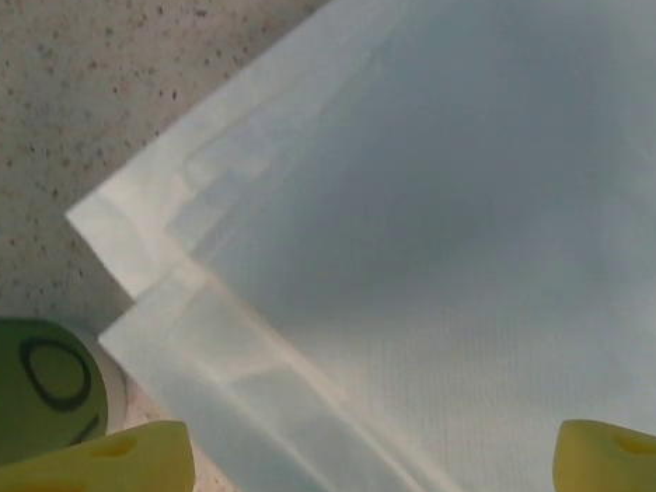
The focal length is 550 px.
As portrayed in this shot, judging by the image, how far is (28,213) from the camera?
0.230 meters

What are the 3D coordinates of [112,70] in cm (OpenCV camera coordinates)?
(-8.5, -6.9, 22.2)

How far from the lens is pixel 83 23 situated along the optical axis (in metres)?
0.227

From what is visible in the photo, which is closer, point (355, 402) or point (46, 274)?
point (355, 402)

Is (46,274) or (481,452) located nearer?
(481,452)

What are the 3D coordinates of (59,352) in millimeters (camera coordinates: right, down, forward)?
(-89, 36, 189)

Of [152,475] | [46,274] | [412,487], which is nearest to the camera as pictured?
[152,475]

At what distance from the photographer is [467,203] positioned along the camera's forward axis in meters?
0.124

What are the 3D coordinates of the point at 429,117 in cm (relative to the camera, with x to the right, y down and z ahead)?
(2.3, -2.9, 12.3)

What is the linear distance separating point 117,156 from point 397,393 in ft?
0.502

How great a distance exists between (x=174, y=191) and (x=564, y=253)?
0.091 meters

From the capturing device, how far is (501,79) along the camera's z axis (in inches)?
4.84

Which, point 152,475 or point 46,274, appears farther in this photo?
point 46,274

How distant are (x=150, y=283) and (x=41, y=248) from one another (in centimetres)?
11.9

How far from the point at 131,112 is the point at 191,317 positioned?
12.0 centimetres

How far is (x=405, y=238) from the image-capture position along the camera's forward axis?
0.124 meters

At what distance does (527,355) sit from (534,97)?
59 millimetres

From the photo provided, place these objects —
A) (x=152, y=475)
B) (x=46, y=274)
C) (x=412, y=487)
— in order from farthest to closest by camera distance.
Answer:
(x=46, y=274) > (x=412, y=487) > (x=152, y=475)

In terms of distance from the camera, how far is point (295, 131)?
0.412 feet

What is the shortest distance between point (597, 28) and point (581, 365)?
0.255 ft

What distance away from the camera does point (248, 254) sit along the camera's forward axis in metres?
0.125

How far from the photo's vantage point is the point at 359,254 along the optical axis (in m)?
0.125

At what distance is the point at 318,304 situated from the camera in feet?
0.412
